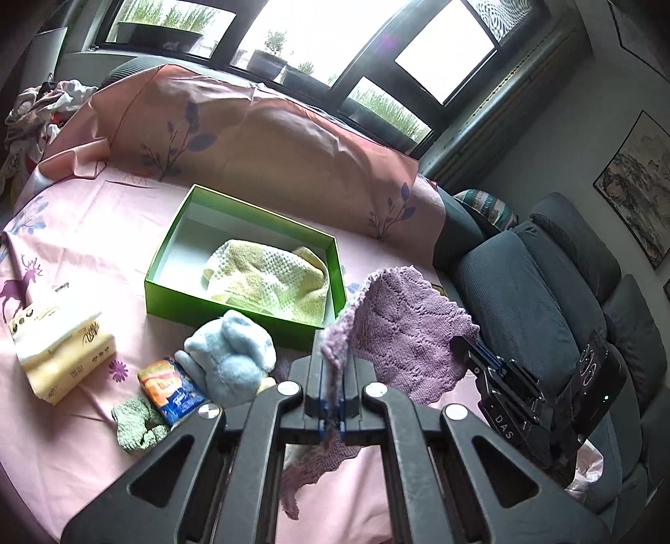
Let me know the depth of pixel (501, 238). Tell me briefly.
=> The depth of pixel (501, 238) is 0.928 m.
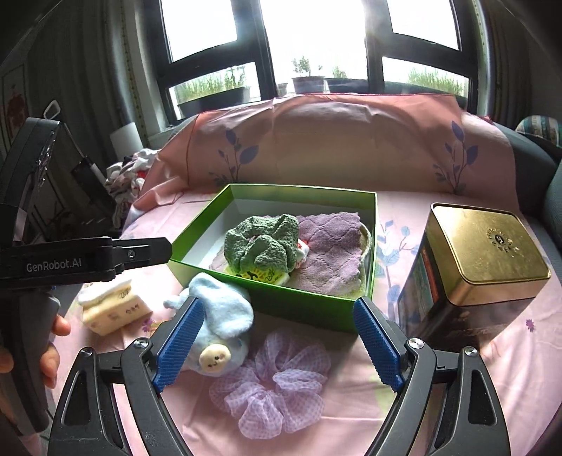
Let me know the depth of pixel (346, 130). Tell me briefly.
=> The depth of pixel (346, 130) is 0.452 m.
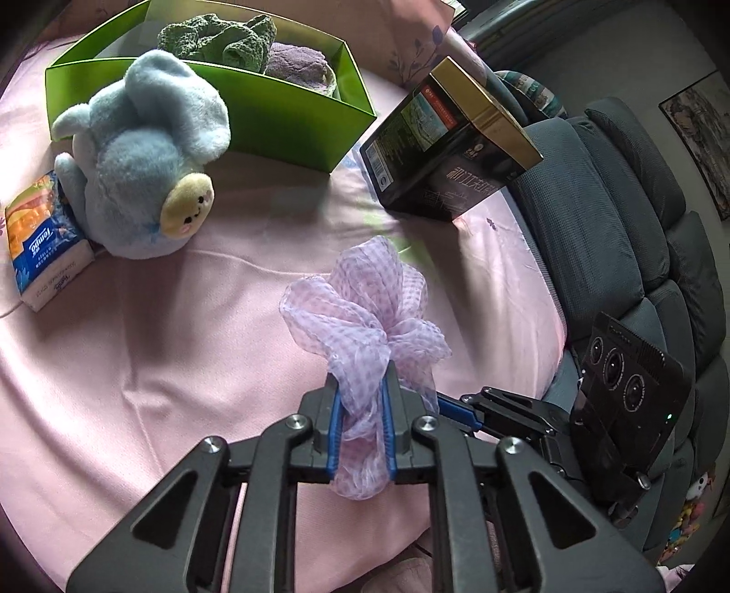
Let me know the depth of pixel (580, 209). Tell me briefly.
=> The depth of pixel (580, 209) is 0.620 m.
